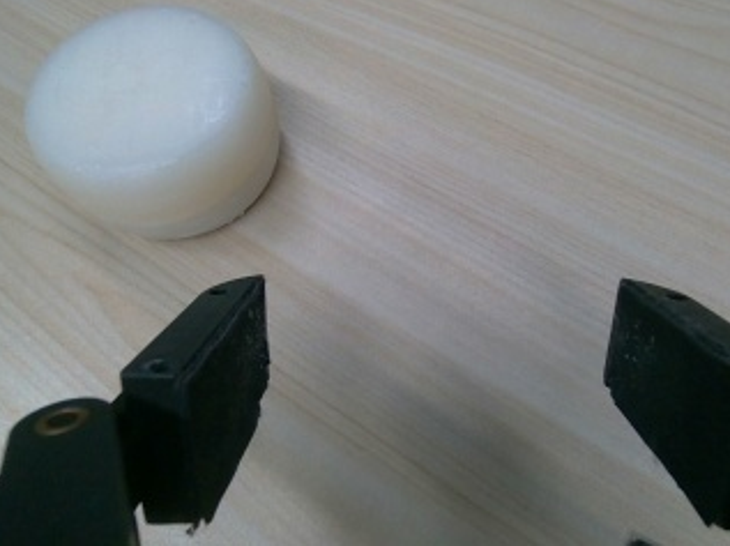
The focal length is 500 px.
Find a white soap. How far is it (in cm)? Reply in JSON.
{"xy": [153, 134], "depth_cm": 12.9}
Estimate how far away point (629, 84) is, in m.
0.172
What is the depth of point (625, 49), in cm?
17.7
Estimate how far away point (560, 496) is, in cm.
12.7
